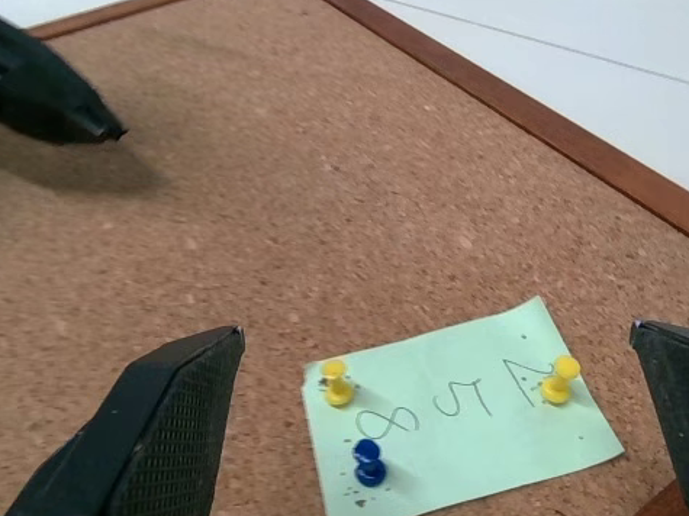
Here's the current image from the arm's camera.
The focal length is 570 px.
Prompt: Let me know the depth of the green note near 461,413. Answer in millimetres. No need to be exact. Just the number.
Response: 149

Prompt: Distance from camera to the spot at pixel 637,238 minus distance to the spot at pixel 340,364: what is it, in millimetres? No need to be exact. Just the number.
Response: 36

Prompt: How far from the camera would you say the spot at pixel 673,80 is, in millimetres? No need to be exact. Just the number.
Response: 265

Prompt: What's the distance from my viewpoint to the spot at pixel 50,405, in millimetres? No need to be exact. Just the number.
Response: 165

Prompt: If I'm looking through this camera, how far away is the spot at pixel 582,47, in millimetres? No need to be exact. Just the number.
Response: 293

Prompt: Distance between the spot at pixel 673,80 and the green note near 461,413 please
Answer in millimetres. No need to be exact. Just the number.
Response: 214

Prompt: dist the spot at pixel 340,364 to the spot at pixel 179,279, in millimetres? No need to be exact. Just the number.
Response: 73

Prompt: distance camera the spot at pixel 356,193
Answer in millimetres. No need to be exact. Just the number.
Response: 217

